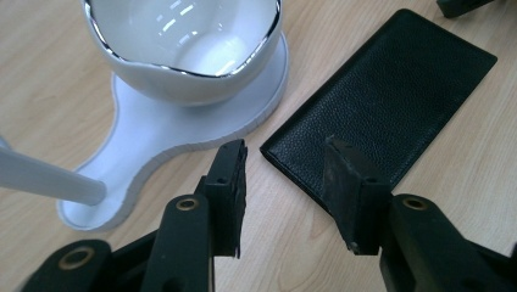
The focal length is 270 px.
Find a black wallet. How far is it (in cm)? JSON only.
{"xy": [384, 105], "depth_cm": 20.8}
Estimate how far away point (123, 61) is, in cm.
15.6
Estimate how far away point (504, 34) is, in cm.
23.9
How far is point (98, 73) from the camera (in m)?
0.27
